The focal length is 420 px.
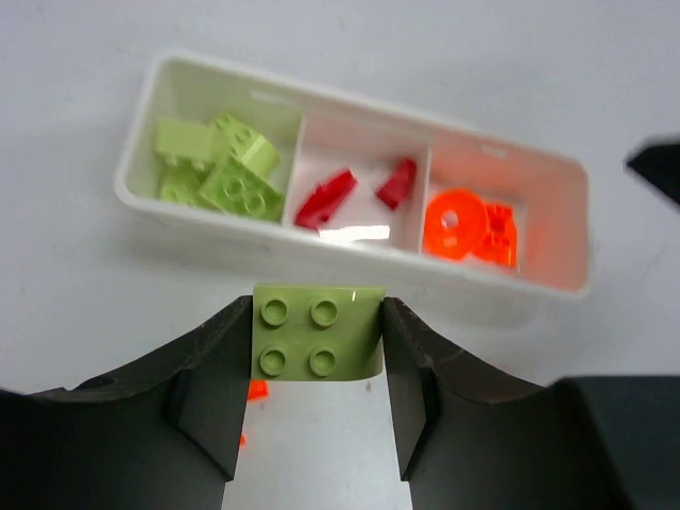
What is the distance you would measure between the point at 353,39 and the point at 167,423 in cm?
34.1

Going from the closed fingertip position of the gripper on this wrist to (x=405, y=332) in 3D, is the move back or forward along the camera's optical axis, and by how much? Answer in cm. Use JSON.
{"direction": "back", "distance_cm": 4.3}

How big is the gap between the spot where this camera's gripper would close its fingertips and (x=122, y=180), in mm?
138

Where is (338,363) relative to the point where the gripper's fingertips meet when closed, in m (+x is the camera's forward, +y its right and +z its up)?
(-0.012, 0.004, -0.018)

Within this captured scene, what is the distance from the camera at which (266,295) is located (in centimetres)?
13.5

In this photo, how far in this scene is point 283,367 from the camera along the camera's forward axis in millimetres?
135

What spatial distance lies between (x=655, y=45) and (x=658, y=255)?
218mm

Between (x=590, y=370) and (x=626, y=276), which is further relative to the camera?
(x=626, y=276)

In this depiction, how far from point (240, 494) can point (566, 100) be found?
1.327ft

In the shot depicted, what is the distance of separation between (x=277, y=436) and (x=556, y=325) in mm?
221

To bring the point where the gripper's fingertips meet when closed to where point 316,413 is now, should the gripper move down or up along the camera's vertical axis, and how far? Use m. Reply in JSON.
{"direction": "down", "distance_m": 0.083}

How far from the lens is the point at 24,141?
0.269 m

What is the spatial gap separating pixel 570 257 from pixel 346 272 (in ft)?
0.501

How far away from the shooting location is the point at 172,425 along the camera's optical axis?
2.75 inches

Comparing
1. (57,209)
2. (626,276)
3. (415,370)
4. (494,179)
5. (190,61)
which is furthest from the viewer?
(626,276)

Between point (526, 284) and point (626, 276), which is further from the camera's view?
point (626, 276)

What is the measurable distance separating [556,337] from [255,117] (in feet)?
0.886

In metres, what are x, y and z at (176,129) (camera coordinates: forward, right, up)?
(0.235, -0.094, 0.075)

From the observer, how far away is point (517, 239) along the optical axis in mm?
321

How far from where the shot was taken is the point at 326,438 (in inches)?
10.50

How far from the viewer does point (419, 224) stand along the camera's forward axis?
0.923 feet

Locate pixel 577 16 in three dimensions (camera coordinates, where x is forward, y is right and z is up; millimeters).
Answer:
(393, 224, 234)

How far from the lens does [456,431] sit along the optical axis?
0.059m

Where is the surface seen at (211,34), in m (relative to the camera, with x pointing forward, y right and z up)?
(0.312, -0.099, 0.172)

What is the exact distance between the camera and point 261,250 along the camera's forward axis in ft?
0.894

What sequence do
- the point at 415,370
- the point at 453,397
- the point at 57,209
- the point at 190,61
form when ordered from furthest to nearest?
the point at 57,209 > the point at 190,61 > the point at 415,370 > the point at 453,397

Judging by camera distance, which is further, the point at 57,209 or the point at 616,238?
the point at 616,238
